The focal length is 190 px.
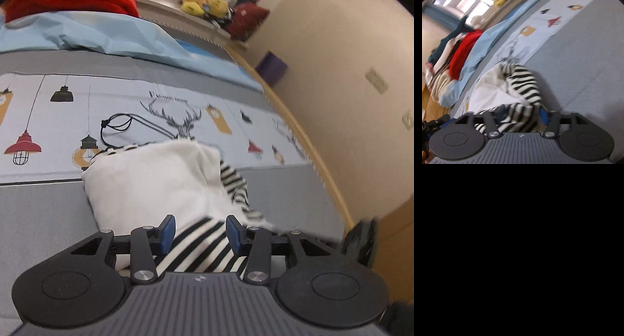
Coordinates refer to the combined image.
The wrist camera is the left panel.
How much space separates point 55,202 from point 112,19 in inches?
24.20

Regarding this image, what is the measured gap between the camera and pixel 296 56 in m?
1.092

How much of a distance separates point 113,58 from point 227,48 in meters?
1.079

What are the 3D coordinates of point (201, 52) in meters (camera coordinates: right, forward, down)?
(-0.009, 0.881, -0.639)

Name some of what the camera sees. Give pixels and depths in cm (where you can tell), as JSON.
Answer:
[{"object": "grey bedspread", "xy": [44, 219], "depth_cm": 19.5}, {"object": "thin black cord", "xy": [116, 126]}, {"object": "pale printed panel", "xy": [64, 123], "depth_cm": 29.3}, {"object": "light blue sheet", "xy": [103, 33], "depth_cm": 45.7}]

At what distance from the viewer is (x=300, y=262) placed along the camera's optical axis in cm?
6.2

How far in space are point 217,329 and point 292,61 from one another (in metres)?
1.527

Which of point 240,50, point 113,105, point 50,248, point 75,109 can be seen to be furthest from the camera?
point 240,50

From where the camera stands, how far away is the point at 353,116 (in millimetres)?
895

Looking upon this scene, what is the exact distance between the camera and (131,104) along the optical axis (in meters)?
0.417

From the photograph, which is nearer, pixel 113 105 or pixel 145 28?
pixel 113 105

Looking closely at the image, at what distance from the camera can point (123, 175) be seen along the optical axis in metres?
0.214

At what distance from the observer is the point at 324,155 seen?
107.4cm

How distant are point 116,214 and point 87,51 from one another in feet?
1.907

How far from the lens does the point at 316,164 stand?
2.704 ft

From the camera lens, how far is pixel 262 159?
571 millimetres

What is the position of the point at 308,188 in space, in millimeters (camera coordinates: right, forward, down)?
(393, 639, 60)

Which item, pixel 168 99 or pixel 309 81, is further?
pixel 309 81
